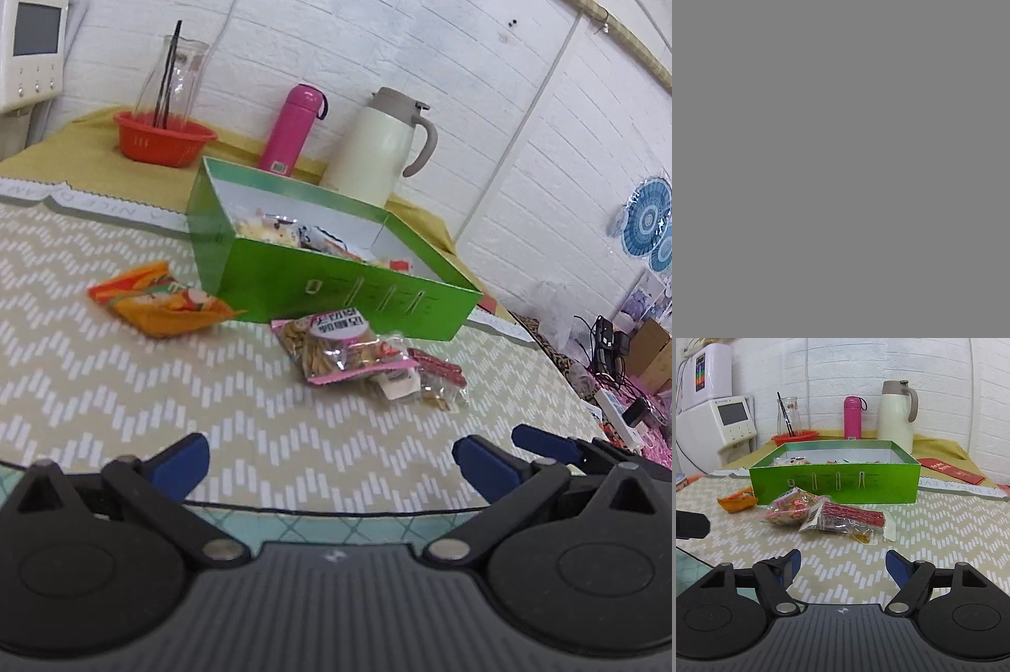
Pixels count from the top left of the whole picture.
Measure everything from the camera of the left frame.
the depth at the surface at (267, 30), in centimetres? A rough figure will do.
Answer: In camera coordinates, the surface at (267, 30) has a depth of 54 centimetres.
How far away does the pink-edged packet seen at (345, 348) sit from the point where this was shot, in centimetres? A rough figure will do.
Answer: Seen from the camera, the pink-edged packet seen at (345, 348) lies at a depth of 25 centimetres.
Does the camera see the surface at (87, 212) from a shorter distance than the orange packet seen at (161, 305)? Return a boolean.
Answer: False
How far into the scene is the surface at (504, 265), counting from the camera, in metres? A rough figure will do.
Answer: The surface at (504, 265) is at a depth of 0.97 metres.
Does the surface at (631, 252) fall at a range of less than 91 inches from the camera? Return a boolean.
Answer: True
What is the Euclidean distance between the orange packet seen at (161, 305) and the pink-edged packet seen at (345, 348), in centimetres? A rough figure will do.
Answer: In the real scene, the orange packet seen at (161, 305) and the pink-edged packet seen at (345, 348) are separated by 12 centimetres, point to point.
